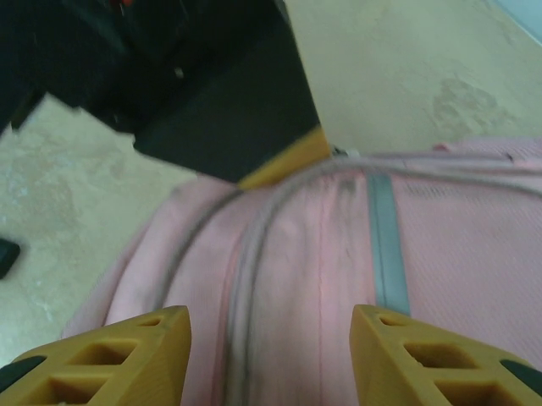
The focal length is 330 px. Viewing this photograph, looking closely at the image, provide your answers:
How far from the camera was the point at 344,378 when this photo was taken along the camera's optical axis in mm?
100

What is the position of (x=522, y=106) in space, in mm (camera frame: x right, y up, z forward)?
(244, 93, 320)

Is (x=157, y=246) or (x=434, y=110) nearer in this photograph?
(x=157, y=246)

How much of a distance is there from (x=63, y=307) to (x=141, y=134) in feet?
0.530

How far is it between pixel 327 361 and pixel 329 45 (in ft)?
0.989

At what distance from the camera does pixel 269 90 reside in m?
0.082

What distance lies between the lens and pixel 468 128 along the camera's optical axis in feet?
0.981

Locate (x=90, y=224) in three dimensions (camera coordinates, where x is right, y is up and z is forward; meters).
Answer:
(-0.121, -0.015, 0.217)

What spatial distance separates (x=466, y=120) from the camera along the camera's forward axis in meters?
0.304

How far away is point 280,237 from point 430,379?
0.069 metres

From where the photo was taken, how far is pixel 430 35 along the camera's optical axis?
346 millimetres

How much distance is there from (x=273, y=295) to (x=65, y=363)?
62 mm

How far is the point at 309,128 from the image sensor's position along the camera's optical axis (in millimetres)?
101

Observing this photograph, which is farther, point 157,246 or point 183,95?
point 157,246

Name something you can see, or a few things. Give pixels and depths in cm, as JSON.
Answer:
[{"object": "backpack", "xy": [322, 279], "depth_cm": 11.4}]

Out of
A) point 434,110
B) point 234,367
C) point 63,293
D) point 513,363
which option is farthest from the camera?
point 434,110

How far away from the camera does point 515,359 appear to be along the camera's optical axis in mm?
63

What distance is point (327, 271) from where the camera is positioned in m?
0.115
